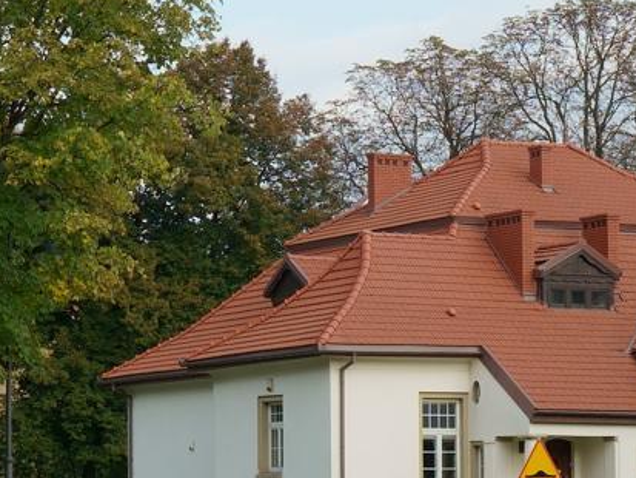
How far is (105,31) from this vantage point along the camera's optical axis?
31.3 meters

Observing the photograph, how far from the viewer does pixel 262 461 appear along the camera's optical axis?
4682 cm

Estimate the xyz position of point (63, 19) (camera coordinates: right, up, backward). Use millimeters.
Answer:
(-3738, 3230, -31323)

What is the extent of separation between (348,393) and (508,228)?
6.76 metres

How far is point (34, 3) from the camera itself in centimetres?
3128

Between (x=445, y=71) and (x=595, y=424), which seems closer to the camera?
(x=595, y=424)

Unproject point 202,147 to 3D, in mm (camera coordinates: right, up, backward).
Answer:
(-3517, 2792, -64443)

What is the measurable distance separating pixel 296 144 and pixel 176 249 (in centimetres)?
554

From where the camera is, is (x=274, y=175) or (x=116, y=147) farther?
(x=274, y=175)

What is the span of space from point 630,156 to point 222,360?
24.3m

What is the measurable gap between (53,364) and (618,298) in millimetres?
21534

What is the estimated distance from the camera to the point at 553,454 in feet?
152

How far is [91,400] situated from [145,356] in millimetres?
11398

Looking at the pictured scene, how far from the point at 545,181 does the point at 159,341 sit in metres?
17.1

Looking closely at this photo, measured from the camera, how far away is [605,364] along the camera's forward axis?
153ft

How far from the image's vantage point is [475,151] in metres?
53.4

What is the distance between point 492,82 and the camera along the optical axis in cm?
6746

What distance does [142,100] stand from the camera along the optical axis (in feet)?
102

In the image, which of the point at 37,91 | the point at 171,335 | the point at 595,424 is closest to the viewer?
the point at 37,91

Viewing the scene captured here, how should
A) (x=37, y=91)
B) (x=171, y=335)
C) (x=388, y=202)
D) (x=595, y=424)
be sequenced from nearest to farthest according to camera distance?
1. (x=37, y=91)
2. (x=595, y=424)
3. (x=388, y=202)
4. (x=171, y=335)

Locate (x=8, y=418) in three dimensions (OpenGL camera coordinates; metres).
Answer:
(-4.95, -2.87, -33.72)

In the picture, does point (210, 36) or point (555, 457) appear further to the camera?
point (555, 457)

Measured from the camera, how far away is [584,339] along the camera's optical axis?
47204mm
